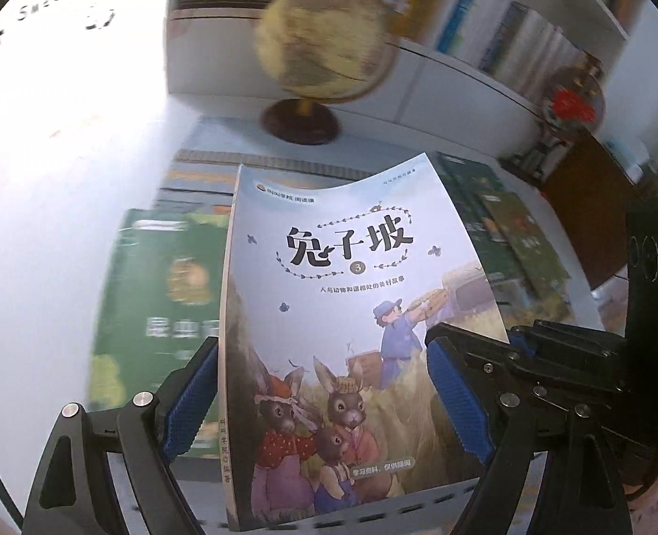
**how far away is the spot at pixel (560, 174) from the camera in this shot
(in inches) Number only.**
23.1

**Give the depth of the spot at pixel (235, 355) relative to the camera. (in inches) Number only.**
4.4

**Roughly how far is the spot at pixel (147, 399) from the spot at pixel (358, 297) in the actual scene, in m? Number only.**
0.127

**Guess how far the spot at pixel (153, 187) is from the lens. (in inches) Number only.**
12.2

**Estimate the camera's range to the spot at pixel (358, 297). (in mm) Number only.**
169

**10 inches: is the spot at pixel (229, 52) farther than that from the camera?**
yes

